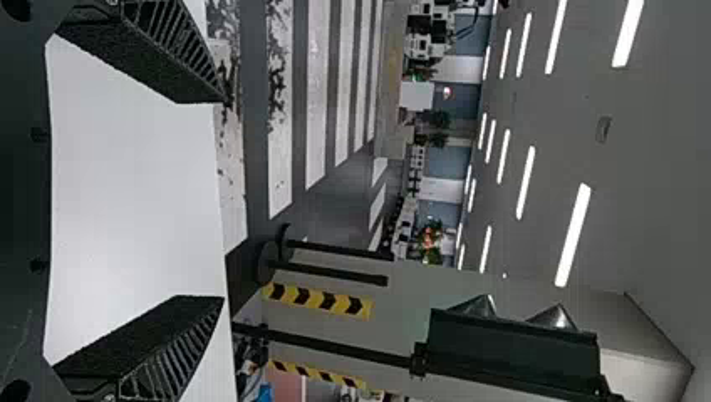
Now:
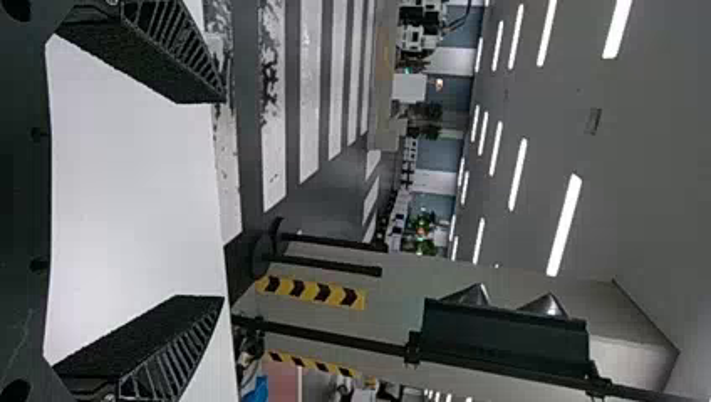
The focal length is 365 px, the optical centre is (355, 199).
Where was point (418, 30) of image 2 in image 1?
[425, 39]
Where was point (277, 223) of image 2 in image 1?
[283, 229]
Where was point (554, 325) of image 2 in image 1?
[563, 338]
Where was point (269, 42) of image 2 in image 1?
[277, 50]
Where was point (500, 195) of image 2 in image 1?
[507, 203]
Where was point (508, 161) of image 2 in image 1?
[516, 169]
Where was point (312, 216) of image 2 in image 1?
[318, 223]
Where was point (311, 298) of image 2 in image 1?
[315, 307]
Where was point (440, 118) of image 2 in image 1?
[447, 125]
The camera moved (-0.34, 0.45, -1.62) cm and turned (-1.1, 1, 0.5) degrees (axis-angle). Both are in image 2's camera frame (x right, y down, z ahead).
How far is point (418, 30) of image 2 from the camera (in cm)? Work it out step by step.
Match in image 1: (425, 39)
Lens distortion: small
With the camera's turn undone = (425, 39) rotated by (1.1, -1, -0.5) degrees = (418, 31)
Parallax in y = 31 - 30 = 1 px, too small to triangulate
Depth by eye ≈ 833.9 cm
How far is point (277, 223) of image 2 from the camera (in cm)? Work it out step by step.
Match in image 1: (283, 229)
Lens distortion: small
With the camera's turn undone = (283, 229) rotated by (1.1, -1, -0.5) degrees = (277, 223)
Parallax in x = 277 - 277 = 0 px, too small to triangulate
Depth by eye ≈ 289.2 cm
